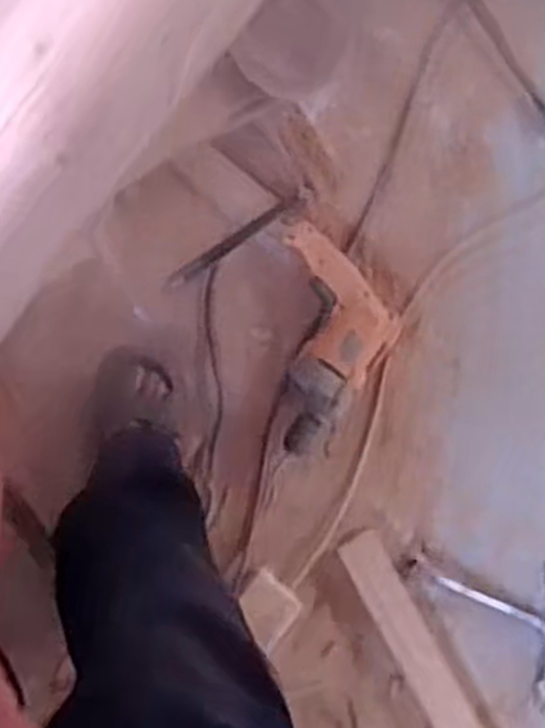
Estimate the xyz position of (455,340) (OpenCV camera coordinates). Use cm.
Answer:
(25.4, -3.5, 142.8)

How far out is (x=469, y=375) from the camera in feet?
4.712

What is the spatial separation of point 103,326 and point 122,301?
0.132 feet

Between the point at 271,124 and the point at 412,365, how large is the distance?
15.10 inches

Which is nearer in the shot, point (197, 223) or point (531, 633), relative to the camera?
point (197, 223)

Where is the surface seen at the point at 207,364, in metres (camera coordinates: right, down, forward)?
(-0.087, -0.001, 1.341)

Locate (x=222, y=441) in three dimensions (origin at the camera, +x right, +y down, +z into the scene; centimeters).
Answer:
(-6.7, 10.2, 135.6)

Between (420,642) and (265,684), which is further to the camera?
(420,642)

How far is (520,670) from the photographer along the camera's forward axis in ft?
4.789

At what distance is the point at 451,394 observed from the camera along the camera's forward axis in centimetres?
142.9

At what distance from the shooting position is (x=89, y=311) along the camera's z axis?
1273 millimetres

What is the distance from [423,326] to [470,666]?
0.462 meters

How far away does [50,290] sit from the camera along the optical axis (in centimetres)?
124.8

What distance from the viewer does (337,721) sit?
1.380m

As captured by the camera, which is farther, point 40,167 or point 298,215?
point 298,215

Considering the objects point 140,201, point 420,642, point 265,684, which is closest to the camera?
point 265,684

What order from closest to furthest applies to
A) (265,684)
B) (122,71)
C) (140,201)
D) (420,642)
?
(122,71)
(265,684)
(140,201)
(420,642)

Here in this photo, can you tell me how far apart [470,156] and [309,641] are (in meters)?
0.693

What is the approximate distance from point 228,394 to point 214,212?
24.3 centimetres

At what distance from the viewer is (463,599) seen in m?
1.435

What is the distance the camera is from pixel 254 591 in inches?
52.69

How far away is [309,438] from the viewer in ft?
4.420

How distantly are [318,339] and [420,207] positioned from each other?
23.9cm
